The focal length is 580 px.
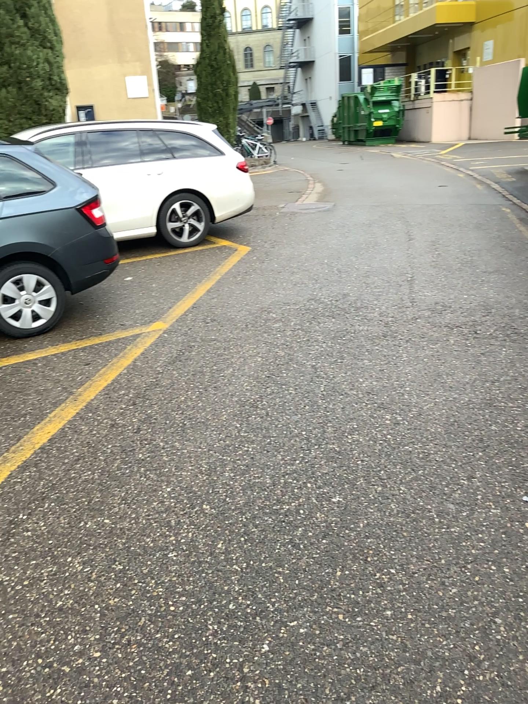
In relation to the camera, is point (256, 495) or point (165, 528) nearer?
point (165, 528)

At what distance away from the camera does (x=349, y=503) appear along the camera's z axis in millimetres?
2482

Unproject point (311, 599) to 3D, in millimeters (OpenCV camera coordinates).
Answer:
(164, 871, 1996)

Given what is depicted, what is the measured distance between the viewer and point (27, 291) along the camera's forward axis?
14.5 ft

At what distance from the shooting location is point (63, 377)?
3.86 m

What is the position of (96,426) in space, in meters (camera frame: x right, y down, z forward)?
(-0.92, 0.45, 3.21)

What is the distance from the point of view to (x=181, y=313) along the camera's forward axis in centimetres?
493

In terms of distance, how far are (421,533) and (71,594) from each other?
132cm

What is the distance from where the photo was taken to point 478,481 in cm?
258

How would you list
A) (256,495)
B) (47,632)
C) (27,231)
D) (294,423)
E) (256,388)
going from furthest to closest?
1. (27,231)
2. (256,388)
3. (294,423)
4. (256,495)
5. (47,632)

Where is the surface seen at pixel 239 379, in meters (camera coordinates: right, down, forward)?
(-0.15, 0.22, 3.69)

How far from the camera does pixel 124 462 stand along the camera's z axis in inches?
113

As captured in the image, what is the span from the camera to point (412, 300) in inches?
190

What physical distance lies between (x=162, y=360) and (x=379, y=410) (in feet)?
5.16

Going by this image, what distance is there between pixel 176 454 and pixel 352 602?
1.23 metres

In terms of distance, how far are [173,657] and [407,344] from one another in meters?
2.75

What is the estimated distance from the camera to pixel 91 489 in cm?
265

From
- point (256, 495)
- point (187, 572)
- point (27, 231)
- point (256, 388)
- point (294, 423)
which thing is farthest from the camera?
point (27, 231)

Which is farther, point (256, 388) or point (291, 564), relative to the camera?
point (256, 388)

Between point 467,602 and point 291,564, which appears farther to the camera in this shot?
point 291,564

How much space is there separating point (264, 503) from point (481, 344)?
220 centimetres

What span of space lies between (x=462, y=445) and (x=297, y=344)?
5.23 feet

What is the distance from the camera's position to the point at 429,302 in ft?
15.5
